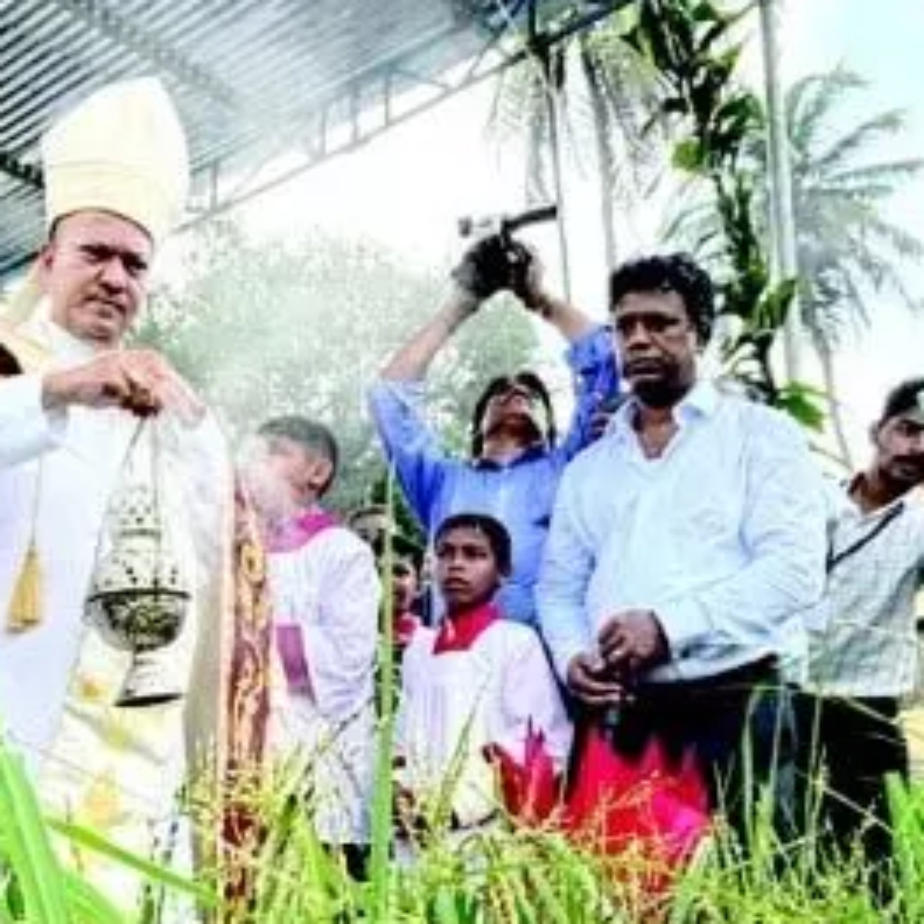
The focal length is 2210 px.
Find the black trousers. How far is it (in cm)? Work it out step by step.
Location: (722, 743)
Opposite edges: (635, 694), (799, 785)
Size in the image = sqrt((799 - 635)^2 + (785 - 694)^2) = 188 px
Real size ≈ 36.1 cm
Distance from the camera = focal length * real size / size in the image = 2210 * 36.1 / 188 = 424.4 cm
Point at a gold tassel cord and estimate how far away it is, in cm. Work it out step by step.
Location: (29, 572)
Opposite edges: (19, 631), (43, 456)
Size in the image = sqrt((43 - 19)^2 + (631 - 456)^2) = 177 px
Real size ≈ 27.9 cm
Distance from the camera = focal length * real size / size in the image = 2210 * 27.9 / 177 = 348.4 cm
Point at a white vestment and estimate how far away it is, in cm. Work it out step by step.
Location: (68, 540)
Opposite edges: (40, 789), (68, 334)
Size in the image = sqrt((68 - 40)^2 + (789 - 334)^2) = 456 px
Real size ≈ 72.2 cm
Distance from the camera = focal length * real size / size in the image = 2210 * 72.2 / 456 = 349.9 cm
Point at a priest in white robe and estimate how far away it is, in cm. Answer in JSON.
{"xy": [43, 572], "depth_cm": 353.5}
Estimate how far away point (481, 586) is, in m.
5.292
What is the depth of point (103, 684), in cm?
352.8
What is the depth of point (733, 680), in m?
4.293
